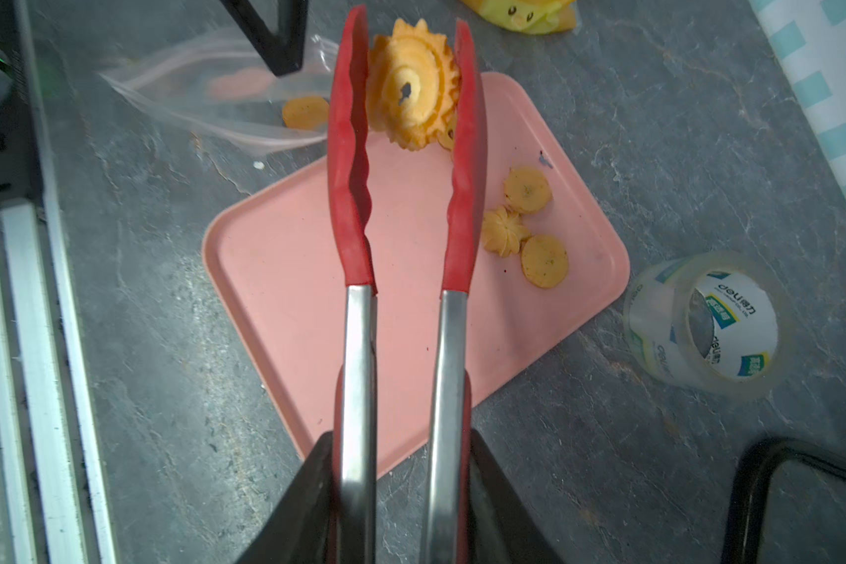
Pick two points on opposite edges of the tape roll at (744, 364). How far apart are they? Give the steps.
True size ≈ 10.1 cm
Edges: (695, 387), (725, 251)
Apparent size = √((725 − 695)² + (387 − 251)²) = 139 px
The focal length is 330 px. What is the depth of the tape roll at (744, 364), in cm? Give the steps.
Distance = focal length × true size ÷ apparent size = 330 × 10.1 ÷ 139 = 24.0 cm
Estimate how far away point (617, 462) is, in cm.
27.3
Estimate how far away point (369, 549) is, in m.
0.070
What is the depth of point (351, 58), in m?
0.103
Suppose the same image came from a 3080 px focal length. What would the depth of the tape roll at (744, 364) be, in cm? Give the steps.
Distance = focal length × true size ÷ apparent size = 3080 × 10.1 ÷ 139 = 223.8 cm
